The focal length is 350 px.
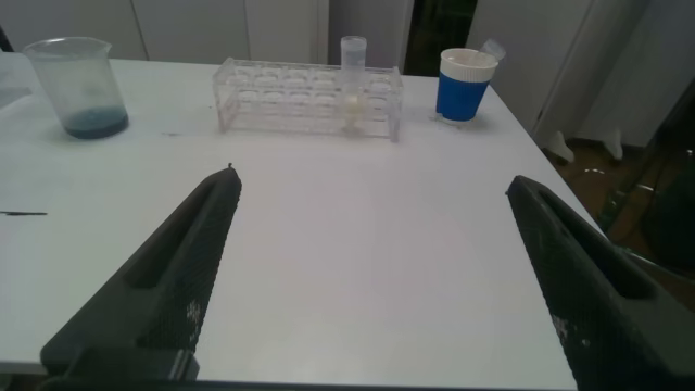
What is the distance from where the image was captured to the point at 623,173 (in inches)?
66.11

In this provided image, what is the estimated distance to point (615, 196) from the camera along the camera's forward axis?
1.03 metres

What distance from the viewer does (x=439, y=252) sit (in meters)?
0.33

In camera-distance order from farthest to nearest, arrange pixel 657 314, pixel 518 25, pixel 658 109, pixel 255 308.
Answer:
pixel 658 109, pixel 518 25, pixel 255 308, pixel 657 314

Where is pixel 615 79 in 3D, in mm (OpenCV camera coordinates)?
(1281, -565, 1649)

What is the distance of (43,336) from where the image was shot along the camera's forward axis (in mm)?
252

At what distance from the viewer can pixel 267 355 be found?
0.25 m

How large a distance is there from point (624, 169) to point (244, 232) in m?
2.01

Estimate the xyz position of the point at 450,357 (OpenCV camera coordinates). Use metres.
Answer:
(0.077, 0.115, 0.255)

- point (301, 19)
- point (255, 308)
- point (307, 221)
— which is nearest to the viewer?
point (255, 308)

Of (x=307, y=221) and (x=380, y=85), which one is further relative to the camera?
(x=380, y=85)

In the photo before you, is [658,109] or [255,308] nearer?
[255,308]

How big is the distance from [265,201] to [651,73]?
6.638 ft

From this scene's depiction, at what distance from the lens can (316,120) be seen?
47.3 centimetres

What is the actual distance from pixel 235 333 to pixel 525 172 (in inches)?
14.78

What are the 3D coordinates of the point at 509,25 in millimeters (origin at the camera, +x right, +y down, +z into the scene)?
(645, -678, 1364)

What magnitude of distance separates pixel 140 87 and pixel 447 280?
0.56 m

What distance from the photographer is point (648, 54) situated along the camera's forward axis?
156.6cm

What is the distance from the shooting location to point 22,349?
9.58 inches

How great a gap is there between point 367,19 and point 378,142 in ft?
2.86

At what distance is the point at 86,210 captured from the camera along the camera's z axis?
1.145 feet

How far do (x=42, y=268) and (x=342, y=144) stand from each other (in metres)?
0.33
